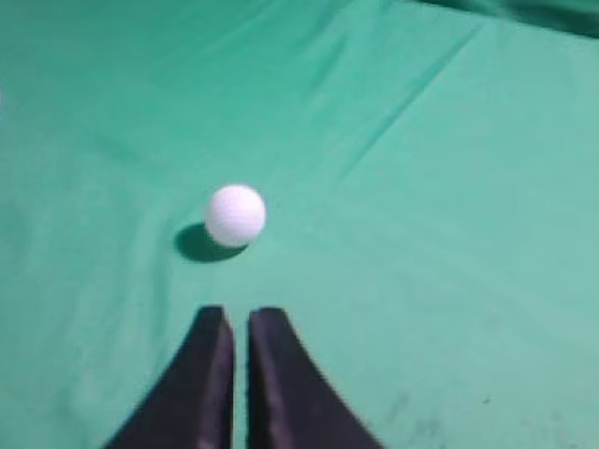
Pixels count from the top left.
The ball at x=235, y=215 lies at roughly 44.2cm from the camera.
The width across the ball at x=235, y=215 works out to 3.8cm.
